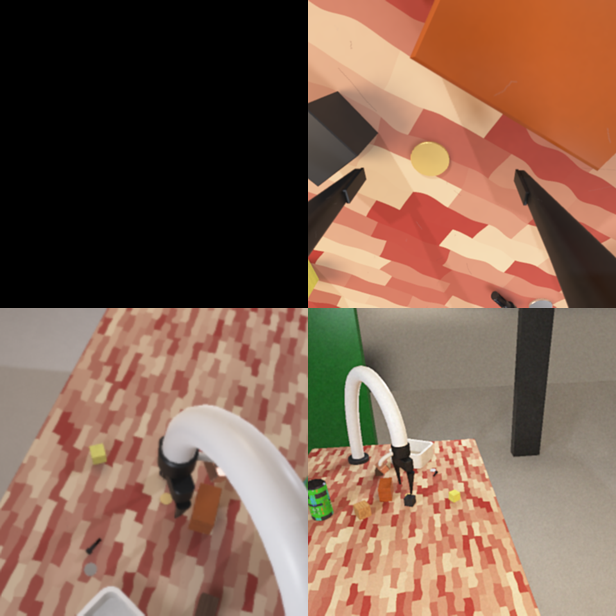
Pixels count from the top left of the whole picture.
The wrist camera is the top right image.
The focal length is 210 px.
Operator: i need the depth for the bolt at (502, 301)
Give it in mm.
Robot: 198
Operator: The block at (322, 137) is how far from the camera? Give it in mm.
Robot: 96
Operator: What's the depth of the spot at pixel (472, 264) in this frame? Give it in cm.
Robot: 18.6
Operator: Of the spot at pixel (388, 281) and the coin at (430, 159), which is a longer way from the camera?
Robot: spot at pixel (388, 281)
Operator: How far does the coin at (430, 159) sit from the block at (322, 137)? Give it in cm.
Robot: 5.9
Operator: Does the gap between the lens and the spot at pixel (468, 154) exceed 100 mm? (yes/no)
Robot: yes
